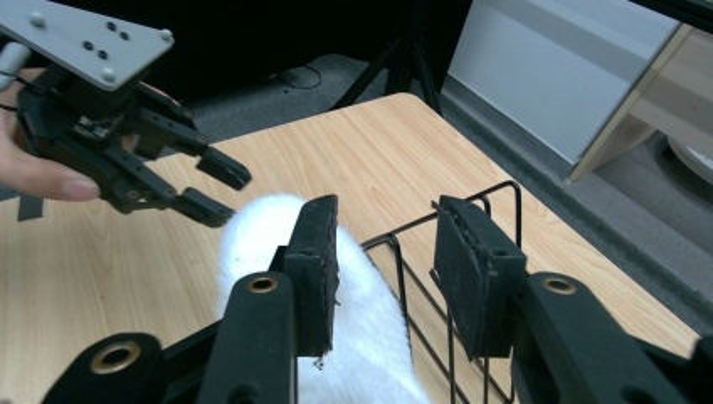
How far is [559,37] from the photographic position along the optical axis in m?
1.236

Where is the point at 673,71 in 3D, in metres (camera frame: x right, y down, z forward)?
(0.904, -0.370, 1.034)

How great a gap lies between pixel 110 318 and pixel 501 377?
346 millimetres

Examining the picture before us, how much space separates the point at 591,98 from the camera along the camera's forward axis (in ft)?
4.020

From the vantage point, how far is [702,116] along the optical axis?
1022 millimetres

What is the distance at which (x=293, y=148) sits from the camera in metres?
0.488

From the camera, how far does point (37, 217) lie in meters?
0.379

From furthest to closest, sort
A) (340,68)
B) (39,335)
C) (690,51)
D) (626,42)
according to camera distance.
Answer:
1. (340,68)
2. (626,42)
3. (690,51)
4. (39,335)

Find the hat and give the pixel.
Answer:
(259, 231)

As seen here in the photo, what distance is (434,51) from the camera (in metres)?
1.378

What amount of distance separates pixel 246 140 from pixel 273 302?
1.503 ft

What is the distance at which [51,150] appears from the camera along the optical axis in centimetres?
20.6

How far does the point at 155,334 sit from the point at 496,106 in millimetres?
1566

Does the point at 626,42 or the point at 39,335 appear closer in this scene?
the point at 39,335

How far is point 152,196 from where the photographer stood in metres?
0.234

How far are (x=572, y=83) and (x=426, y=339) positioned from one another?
4.170 ft

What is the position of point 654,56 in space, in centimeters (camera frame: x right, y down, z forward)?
(85.5, -41.5, 103.7)

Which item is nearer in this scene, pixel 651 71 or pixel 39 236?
pixel 39 236
